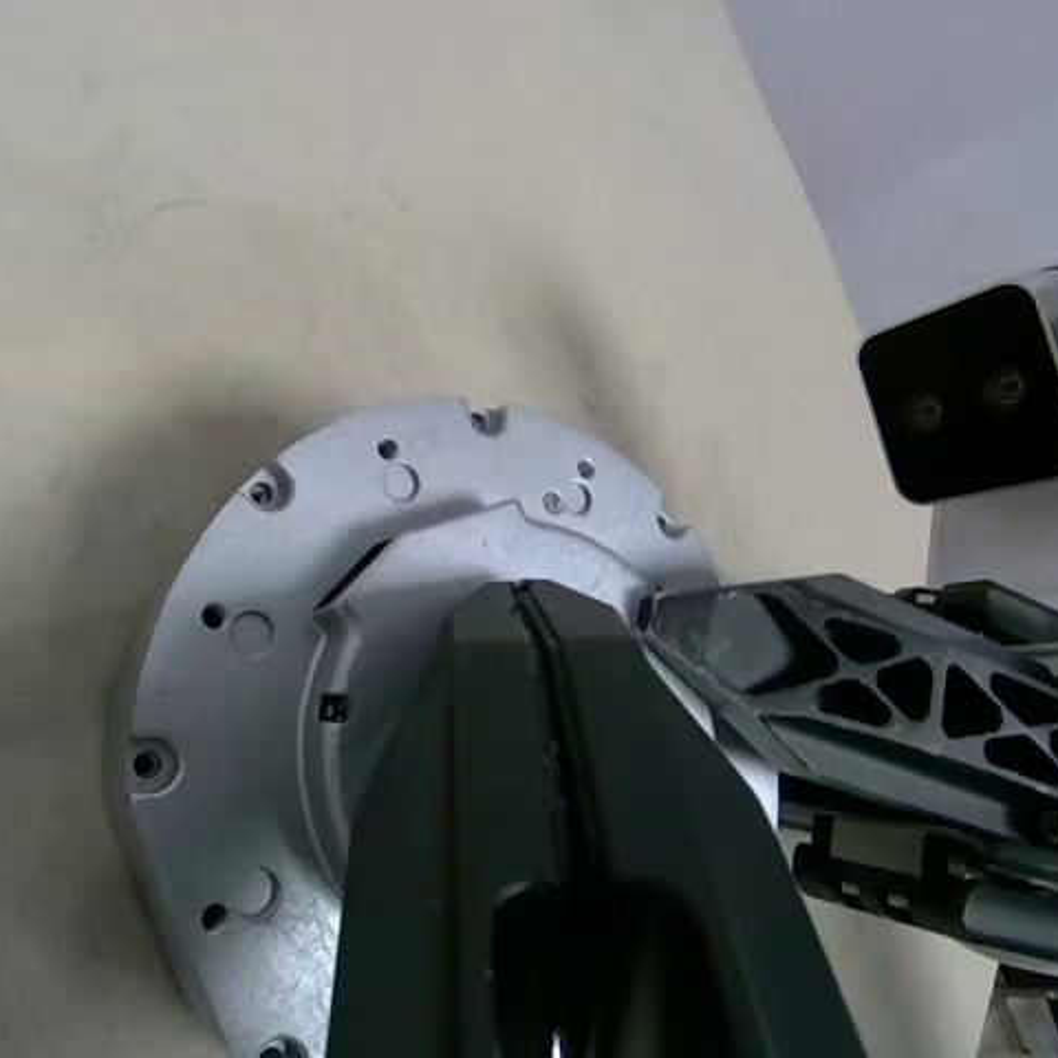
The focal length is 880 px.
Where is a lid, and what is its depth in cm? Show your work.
Location: (378, 519)
Endpoints: (156, 924), (564, 426)
Apparent size = √((564 − 156)² + (924 − 426)²) = 644 px
Physical size ≈ 8.9 cm
Distance = focal length × physical size / apparent size = 880 × 8.9 / 644 = 12.2 cm
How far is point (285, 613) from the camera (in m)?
0.108
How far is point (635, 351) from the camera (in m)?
0.270
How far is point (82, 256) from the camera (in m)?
0.139
